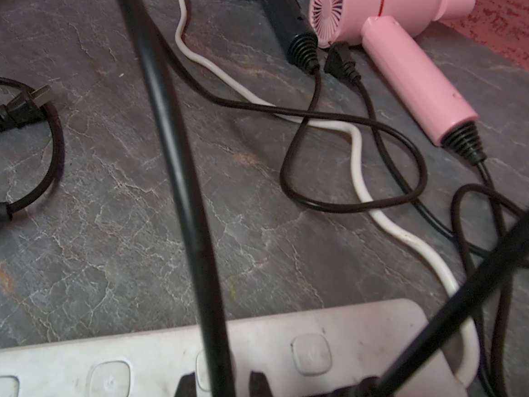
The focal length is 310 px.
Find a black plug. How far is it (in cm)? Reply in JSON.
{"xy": [340, 65], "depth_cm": 28.7}
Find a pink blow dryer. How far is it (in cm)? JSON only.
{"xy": [374, 4], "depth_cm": 28.8}
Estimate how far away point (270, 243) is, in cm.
19.6
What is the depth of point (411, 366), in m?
0.079
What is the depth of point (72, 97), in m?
0.261
